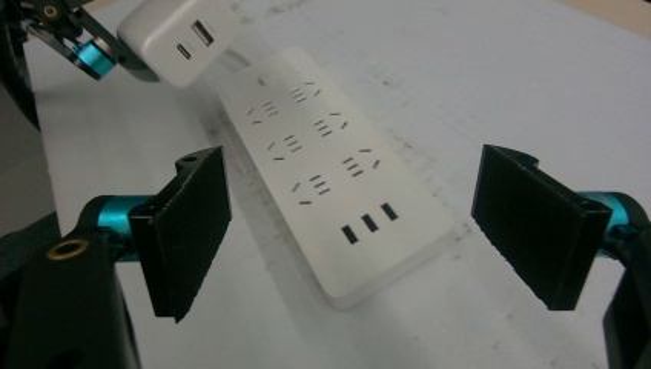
Facing the lens head-on, would the white plug-in charger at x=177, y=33 be off to your right or left? right
To tow the white plug-in charger farther from the white power strip, which way should the robot drag it, left or right? left
Zoomed in at the top of this image and scrolling down, which of the white power strip or the white plug-in charger comes into view first? the white plug-in charger
If the items were listed from top to bottom as they appear in the image, would the white power strip come after the white plug-in charger? yes
